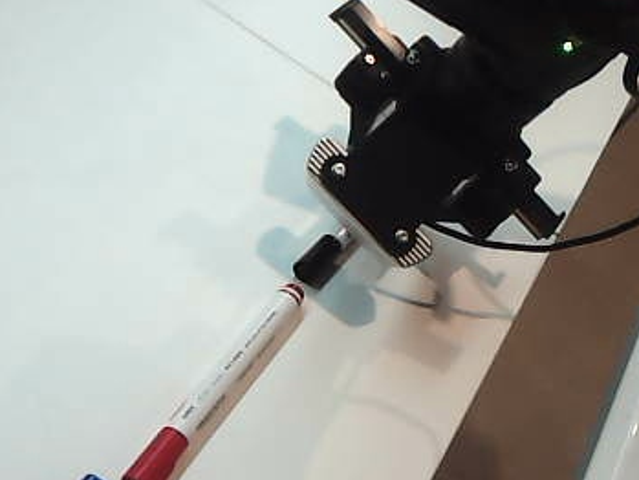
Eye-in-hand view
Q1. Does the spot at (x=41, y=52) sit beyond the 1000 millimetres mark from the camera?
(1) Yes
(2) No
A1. (2)

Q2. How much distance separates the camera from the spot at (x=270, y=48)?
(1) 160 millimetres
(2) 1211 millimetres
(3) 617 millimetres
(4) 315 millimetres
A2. (3)

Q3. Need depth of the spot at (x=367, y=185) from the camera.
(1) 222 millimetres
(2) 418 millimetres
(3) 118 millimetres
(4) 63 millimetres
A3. (2)

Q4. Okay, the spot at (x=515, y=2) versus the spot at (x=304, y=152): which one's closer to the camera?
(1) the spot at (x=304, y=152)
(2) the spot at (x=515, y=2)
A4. (2)

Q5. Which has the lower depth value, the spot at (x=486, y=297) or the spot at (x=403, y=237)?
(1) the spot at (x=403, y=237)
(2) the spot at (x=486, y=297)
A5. (1)

